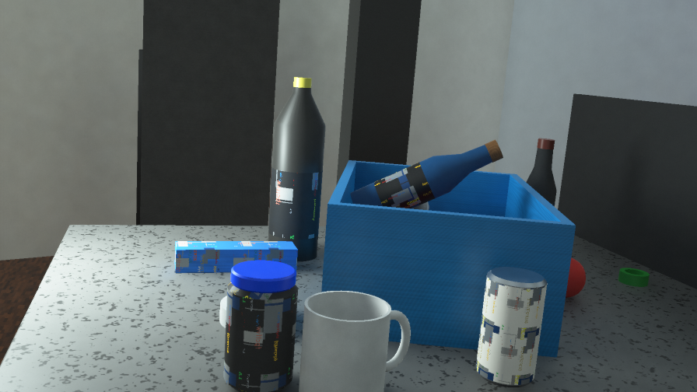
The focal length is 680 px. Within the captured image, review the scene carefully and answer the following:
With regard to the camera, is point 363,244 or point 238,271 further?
point 363,244

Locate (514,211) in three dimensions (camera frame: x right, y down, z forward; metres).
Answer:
(0.276, 0.025, 1.121)

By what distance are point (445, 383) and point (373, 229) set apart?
201 millimetres

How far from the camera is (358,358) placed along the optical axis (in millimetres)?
652

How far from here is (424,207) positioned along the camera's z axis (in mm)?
1105

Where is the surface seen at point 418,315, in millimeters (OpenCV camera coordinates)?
(87, 149, 845)

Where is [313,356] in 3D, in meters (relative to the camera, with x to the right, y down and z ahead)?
(-0.034, 0.157, 0.662)

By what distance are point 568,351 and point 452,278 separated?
18.4 cm

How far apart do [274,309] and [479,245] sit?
11.12 inches

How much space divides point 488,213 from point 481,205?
2.0 centimetres

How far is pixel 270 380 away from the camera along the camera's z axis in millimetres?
687

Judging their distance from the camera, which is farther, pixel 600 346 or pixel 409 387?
pixel 600 346

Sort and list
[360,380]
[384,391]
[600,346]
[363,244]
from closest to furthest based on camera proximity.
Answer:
[360,380]
[384,391]
[363,244]
[600,346]

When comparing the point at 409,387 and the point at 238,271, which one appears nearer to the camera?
the point at 238,271

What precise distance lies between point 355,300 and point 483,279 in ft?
0.62

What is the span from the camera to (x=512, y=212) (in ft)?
3.74

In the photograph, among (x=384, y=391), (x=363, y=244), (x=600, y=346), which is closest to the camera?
(x=384, y=391)

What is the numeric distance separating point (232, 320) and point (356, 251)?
20.7cm

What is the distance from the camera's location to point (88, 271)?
1030 millimetres

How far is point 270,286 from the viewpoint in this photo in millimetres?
669

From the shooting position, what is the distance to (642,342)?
3.000ft

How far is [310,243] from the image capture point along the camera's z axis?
1170 mm

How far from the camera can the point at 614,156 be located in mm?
1398
